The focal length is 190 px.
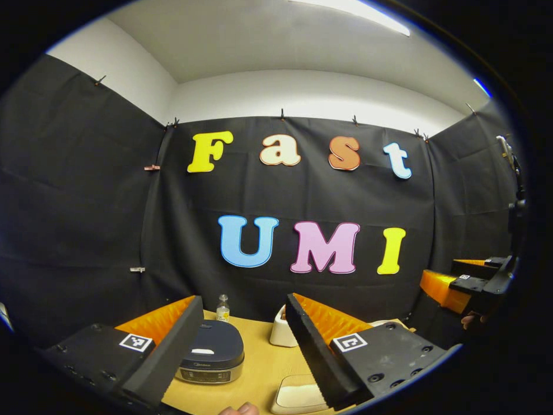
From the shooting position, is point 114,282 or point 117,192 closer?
point 114,282

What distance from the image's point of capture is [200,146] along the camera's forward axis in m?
1.141

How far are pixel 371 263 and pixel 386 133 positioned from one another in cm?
92.4

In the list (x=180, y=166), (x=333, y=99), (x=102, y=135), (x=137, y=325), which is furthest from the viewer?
(x=333, y=99)

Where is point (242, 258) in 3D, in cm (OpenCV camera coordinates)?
(-17.8, 30.8, 96.4)

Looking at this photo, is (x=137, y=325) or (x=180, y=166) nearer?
(x=137, y=325)

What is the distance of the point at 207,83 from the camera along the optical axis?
63.12 inches

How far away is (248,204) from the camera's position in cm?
102.5

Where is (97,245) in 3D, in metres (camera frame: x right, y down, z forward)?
(-0.870, 0.213, 0.607)

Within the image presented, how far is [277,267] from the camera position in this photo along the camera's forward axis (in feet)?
3.099

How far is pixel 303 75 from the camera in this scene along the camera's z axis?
54.00 inches

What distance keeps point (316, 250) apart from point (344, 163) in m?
0.564

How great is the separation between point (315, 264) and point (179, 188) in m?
0.952

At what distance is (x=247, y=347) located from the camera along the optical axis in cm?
56.1

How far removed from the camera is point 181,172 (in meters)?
1.117

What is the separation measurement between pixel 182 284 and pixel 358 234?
1.052m

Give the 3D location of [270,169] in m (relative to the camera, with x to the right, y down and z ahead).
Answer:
(-0.028, -0.245, 1.057)

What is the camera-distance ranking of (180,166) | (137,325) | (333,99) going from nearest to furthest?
1. (137,325)
2. (180,166)
3. (333,99)

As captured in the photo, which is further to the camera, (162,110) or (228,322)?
(162,110)

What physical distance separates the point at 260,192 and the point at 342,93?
1218 millimetres

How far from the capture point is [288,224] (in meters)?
0.983

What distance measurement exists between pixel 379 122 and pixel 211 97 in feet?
5.054

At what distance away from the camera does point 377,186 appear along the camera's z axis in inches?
38.08
